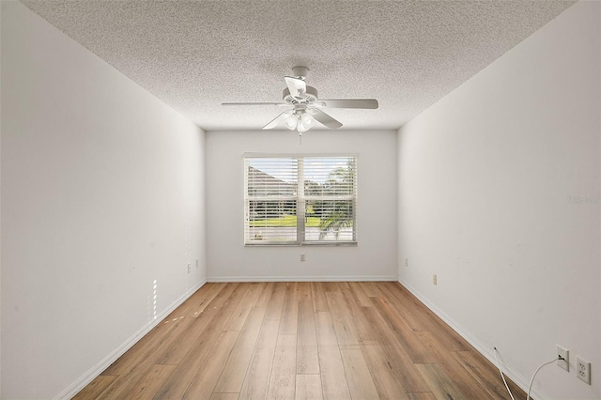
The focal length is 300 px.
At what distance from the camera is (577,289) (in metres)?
1.69

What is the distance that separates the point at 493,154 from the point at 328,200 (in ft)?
9.02

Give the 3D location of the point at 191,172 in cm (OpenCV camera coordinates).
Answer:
(-151, -38, 420)

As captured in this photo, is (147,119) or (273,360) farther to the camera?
(147,119)

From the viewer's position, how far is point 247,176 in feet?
16.0

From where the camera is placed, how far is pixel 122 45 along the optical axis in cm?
214

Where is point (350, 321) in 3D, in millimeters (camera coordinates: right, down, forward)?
(522, 1264, 3164)

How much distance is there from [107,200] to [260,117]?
7.21ft

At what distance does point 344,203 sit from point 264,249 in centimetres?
148

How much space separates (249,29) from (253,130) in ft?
9.25

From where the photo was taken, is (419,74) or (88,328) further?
(419,74)

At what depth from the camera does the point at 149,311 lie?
3.04 meters

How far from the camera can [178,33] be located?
199 centimetres

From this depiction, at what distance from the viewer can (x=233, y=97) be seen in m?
3.20

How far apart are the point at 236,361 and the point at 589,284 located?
2332 millimetres

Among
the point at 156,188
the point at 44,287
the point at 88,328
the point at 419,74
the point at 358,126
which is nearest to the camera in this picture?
the point at 44,287

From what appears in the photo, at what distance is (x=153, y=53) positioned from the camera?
7.45ft

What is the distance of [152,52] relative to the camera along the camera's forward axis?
7.35ft

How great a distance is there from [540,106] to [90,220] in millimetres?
3153

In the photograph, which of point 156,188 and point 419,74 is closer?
point 419,74

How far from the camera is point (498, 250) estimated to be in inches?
93.0

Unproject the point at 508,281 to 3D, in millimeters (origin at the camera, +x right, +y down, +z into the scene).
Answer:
(1529, 597, 2238)

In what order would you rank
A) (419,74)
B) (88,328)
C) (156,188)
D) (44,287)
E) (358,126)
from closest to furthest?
(44,287) < (88,328) < (419,74) < (156,188) < (358,126)
